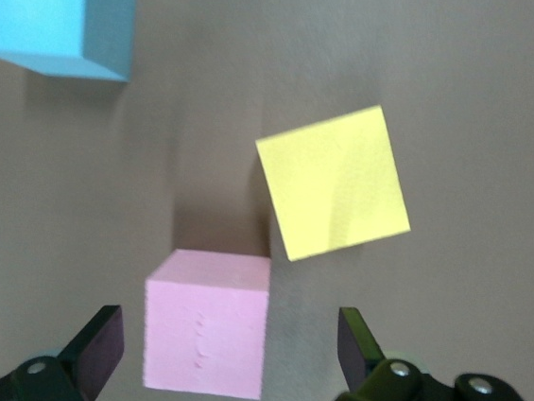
(1) If some code reports x(the yellow block at <333, 183>) < x(the light blue block at <56, 17>) for this photo, which way across the image, right or left, does its x-axis run?
Solution: left
(2) From the wrist camera's view, which side of the yellow block at <333, 183> faces toward the gripper: left or right?
Solution: left
(3) Pushing the light blue block at <56, 17> in a straight line until it touches the pink block at <207, 298>: which way does the light blue block at <56, 17> travel in the camera's view, left or right?
Solution: right
